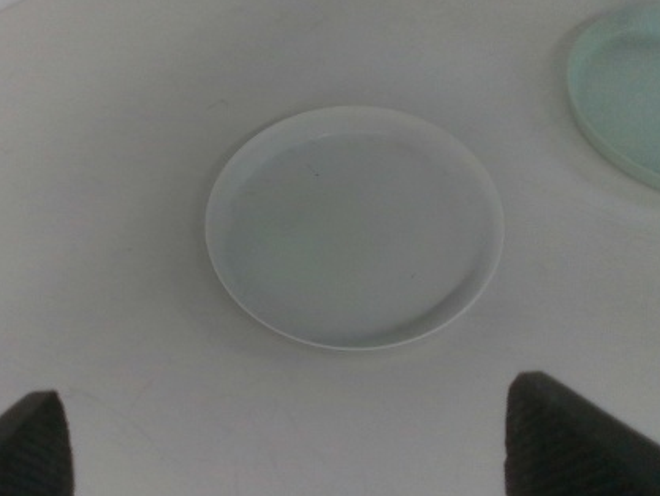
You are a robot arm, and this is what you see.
how far away is the surface at (144, 129) from the white bowl near (355, 225)
186 millimetres.

Could you tell me how far apart the surface at (79, 428) and the surface at (49, 286) really are?
102 millimetres.

Checking: how far is the white bowl near (355, 225) from my camera right now?
472 millimetres.

depth from camera for the surface at (491, 412)
411 millimetres.

